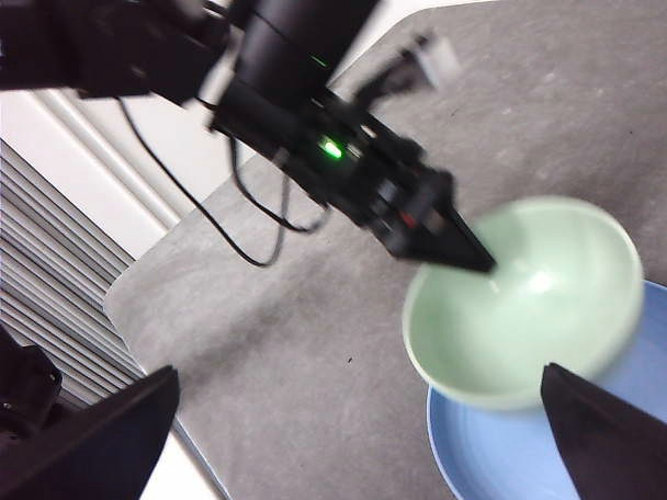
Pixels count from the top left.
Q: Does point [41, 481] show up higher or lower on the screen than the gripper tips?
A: Lower
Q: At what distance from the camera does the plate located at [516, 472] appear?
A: Approx. 0.324 metres
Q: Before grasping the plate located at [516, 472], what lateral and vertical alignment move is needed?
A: Right: 0.101 metres, down: 0.173 metres
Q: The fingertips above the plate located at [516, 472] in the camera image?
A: Yes
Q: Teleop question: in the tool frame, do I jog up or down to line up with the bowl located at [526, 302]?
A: Down
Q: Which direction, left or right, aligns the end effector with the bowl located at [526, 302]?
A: Right
